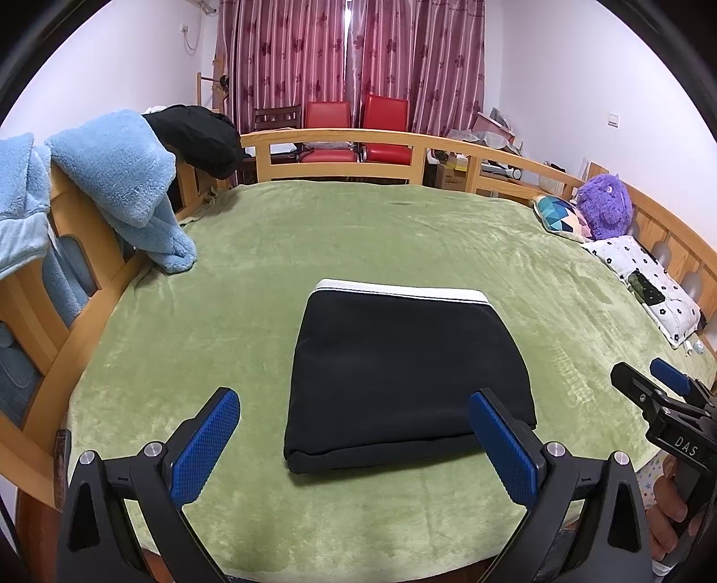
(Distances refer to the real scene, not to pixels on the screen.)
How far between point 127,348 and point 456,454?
22.72 inches

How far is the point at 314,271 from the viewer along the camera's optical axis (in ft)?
1.977

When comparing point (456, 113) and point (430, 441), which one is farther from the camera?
point (456, 113)

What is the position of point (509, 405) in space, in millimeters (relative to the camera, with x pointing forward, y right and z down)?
(302, 198, 119)

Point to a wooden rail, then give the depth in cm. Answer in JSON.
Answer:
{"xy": [341, 139], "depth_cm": 96.0}

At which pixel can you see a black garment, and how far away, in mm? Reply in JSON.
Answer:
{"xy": [197, 135], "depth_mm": 582}

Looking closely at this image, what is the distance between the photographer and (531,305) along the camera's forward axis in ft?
1.798

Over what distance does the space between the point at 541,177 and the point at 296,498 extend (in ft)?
6.892

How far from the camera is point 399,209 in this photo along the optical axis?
899 mm

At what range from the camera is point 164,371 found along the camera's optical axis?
0.370 metres

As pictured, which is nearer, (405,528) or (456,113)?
(405,528)

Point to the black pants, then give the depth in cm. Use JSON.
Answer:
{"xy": [403, 372], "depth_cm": 33.8}

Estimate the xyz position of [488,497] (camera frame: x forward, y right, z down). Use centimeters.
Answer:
(25.2, 16.2, 22.4)

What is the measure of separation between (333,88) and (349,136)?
1385mm

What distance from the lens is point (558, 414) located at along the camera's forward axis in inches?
13.19

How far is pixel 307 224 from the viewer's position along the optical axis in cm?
78.7

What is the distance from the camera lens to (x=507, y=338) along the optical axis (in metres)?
0.382

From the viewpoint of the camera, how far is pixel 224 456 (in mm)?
282

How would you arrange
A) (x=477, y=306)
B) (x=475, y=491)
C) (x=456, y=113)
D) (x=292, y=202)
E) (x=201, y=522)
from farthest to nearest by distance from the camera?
(x=456, y=113)
(x=292, y=202)
(x=477, y=306)
(x=475, y=491)
(x=201, y=522)

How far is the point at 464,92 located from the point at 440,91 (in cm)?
24.1
